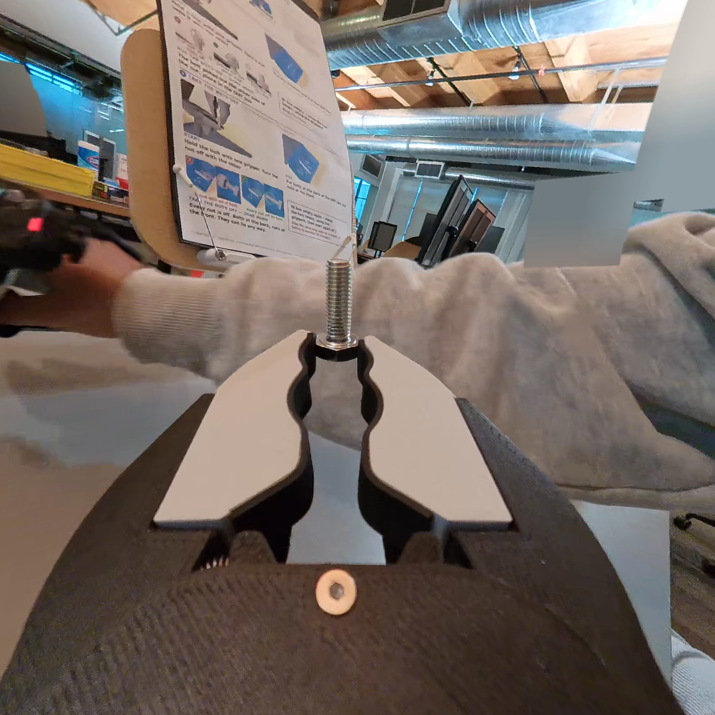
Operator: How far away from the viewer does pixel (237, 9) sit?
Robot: Close to 42.7 cm.
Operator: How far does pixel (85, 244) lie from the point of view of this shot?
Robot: Maybe 19.8 cm.
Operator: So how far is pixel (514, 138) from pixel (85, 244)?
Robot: About 595.7 cm apart.
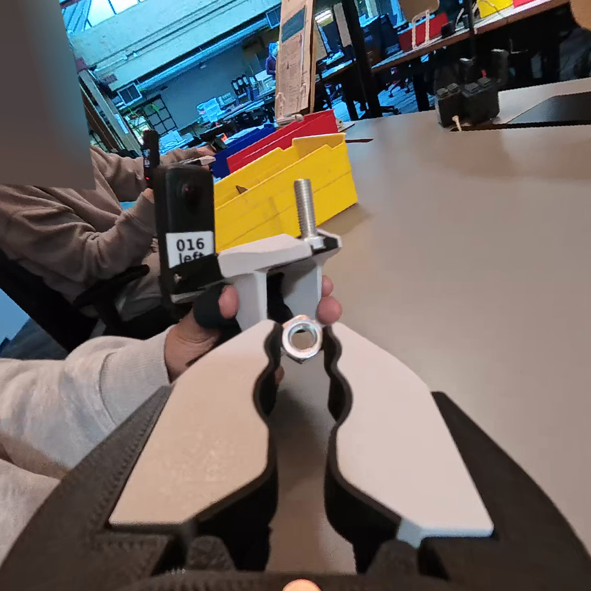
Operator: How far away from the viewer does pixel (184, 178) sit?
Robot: Close to 30.1 cm.
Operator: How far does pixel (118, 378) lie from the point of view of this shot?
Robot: Maybe 30.1 cm.
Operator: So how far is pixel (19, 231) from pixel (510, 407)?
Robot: About 107.2 cm apart.
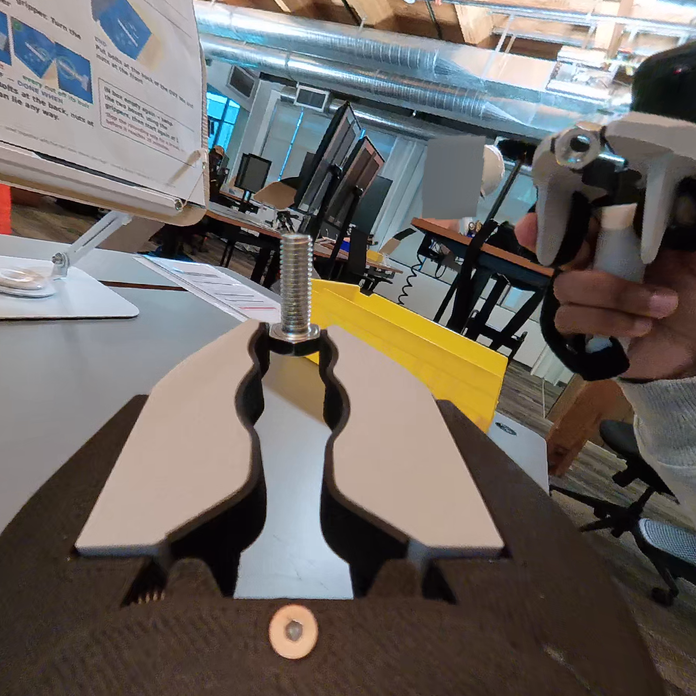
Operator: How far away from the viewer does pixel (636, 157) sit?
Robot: Close to 19.9 cm.
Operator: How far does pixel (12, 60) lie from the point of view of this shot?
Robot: Maybe 27.2 cm.
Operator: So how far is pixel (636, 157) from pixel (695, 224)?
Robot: About 5.0 cm apart.
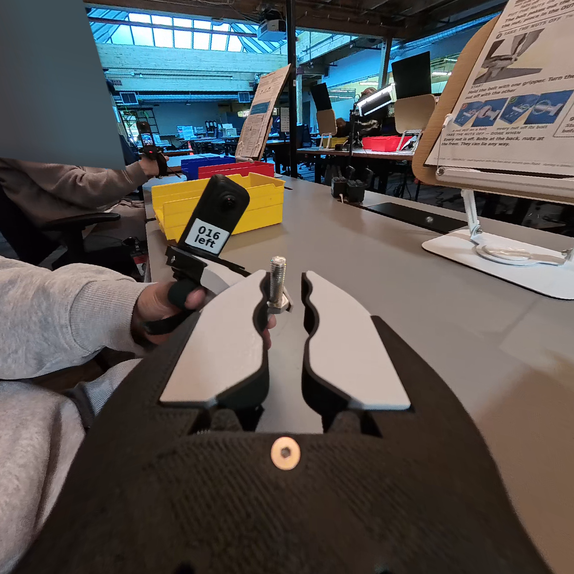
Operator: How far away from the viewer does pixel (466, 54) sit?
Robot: Close to 37.8 cm.
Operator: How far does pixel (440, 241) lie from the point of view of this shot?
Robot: Maybe 48.5 cm.
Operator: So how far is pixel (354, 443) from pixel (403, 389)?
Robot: About 2.5 cm apart.
